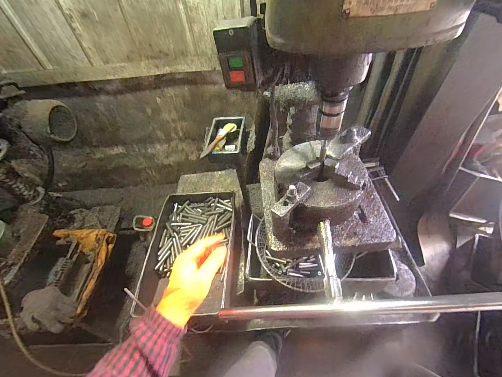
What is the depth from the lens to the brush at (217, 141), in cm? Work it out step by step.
Edge pixels: (199, 157), (236, 124)
Real size across the line of sight: about 13.5 cm
Size in the image = sqrt((236 - 199)^2 + (157 - 124)^2) = 50 px
Focal length: about 240 px
Distance from the camera = focal length * real size / size in the image = 240 * 13.5 / 50 = 64.8 cm
